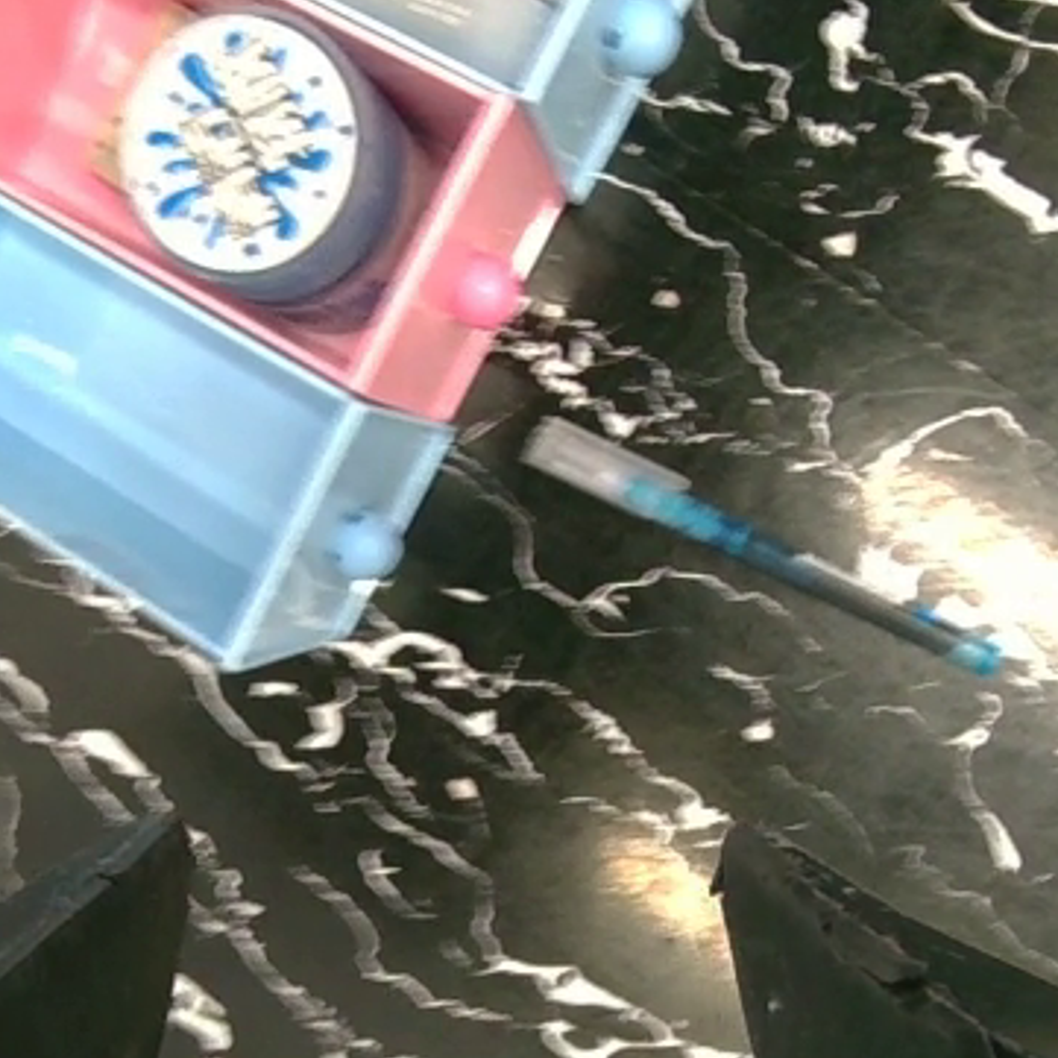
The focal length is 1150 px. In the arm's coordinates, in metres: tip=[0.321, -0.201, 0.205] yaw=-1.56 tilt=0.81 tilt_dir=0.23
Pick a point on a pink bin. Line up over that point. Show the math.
Pink bin: at (1, 71)
Where the gripper would land: (606, 705)
Error right in the image ≈ -0.181 m
Error up in the image ≈ 0.186 m
Image right, in the arm's axes = (cos(yaw), sin(yaw)) = (cos(-1.56), sin(-1.56)) = (0.011, -1.000)
Image up, in the arm's axes = (-sin(yaw), cos(yaw)) = (1.000, 0.011)
Move = error right × image right + error up × image up = -0.181 × (0.011, -1.000) + 0.186 × (1.000, 0.011) = (0.184, 0.183) m
Target = tip + move = (0.321, -0.201) + (0.184, 0.183) = (0.505, -0.018) m
Distance to move = √(0.184² + 0.183²) = 0.260 m
Lined up before the move (within 0.02 m)? 0.260 ≥ 0.02, so no
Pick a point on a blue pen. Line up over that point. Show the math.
Blue pen: at (561, 446)
Where the gripper would land: (606, 705)
Error right in the image ≈ -0.014 m
Error up in the image ≈ 0.075 m
Image right, in the arm's axes = (cos(yaw), sin(yaw)) = (cos(-1.56), sin(-1.56)) = (0.011, -1.000)
Image up, in the arm's axes = (-sin(yaw), cos(yaw)) = (1.000, 0.011)
Move = error right × image right + error up × image up = -0.014 × (0.011, -1.000) + 0.075 × (1.000, 0.011) = (0.075, 0.015) m
Target = tip + move = (0.321, -0.201) + (0.075, 0.015) = (0.396, -0.186) m
Distance to move = √(0.075² + 0.015²) = 0.076 m
Lined up before the move (within 0.02 m)? 0.076 ≥ 0.02, so no
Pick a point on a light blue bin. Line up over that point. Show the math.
Light blue bin: at (145, 438)
Where the gripper would land: (606, 705)
Error right in the image ≈ -0.149 m
Error up in the image ≈ 0.081 m
Image right, in the arm's axes = (cos(yaw), sin(yaw)) = (cos(-1.56), sin(-1.56)) = (0.011, -1.000)
Image up, in the arm's axes = (-sin(yaw), cos(yaw)) = (1.000, 0.011)
Move = error right × image right + error up × image up = -0.149 × (0.011, -1.000) + 0.081 × (1.000, 0.011) = (0.079, 0.150) m
Target = tip + move = (0.321, -0.201) + (0.079, 0.150) = (0.400, -0.051) m
Distance to move = √(0.079² + 0.150²) = 0.170 m
Lined up before the move (within 0.02 m)? 0.170 ≥ 0.02, so no
